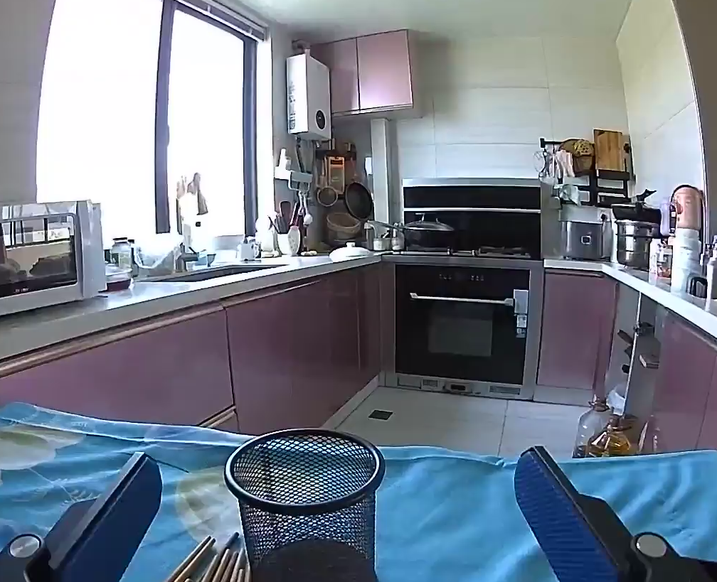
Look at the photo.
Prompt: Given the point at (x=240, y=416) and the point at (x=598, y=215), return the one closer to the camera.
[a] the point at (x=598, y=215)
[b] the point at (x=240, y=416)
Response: [b] the point at (x=240, y=416)

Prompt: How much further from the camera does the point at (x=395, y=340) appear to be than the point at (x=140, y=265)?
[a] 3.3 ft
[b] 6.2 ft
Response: [a] 3.3 ft

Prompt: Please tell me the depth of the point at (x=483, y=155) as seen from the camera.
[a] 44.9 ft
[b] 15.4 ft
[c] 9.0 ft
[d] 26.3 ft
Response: [c] 9.0 ft

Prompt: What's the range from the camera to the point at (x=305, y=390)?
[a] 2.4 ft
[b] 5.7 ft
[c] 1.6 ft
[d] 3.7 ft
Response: [b] 5.7 ft

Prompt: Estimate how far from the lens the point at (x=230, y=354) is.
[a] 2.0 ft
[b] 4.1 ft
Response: [b] 4.1 ft

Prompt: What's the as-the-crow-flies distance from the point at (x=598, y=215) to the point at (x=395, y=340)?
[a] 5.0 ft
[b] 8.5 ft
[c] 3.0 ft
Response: [a] 5.0 ft

